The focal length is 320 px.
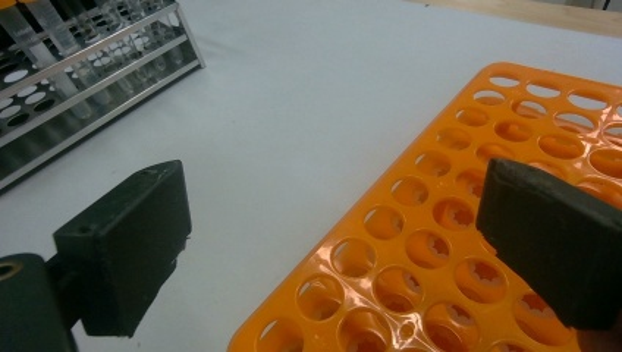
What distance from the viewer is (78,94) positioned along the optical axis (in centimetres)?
29.1

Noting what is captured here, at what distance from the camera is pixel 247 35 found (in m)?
0.413

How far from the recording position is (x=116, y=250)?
6.3 centimetres

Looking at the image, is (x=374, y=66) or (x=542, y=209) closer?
(x=542, y=209)

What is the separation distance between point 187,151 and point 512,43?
327 mm

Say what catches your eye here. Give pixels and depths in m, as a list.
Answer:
- orange rack [470,242]: 0.135 m

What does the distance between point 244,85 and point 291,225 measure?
7.34 inches

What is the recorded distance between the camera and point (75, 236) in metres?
0.058

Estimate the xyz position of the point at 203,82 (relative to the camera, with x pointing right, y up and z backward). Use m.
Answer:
(-0.119, 0.103, -0.353)

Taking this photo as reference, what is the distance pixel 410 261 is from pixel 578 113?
134 mm

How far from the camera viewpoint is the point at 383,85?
29.8cm

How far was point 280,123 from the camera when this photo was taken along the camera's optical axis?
11.26 inches

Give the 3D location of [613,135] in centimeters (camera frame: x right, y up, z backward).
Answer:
(15.4, 2.0, -16.1)

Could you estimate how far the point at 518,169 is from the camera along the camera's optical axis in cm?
7.7

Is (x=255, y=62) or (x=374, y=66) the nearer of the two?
(x=374, y=66)

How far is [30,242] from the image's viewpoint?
0.785ft

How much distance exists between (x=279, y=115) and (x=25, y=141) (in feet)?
0.763
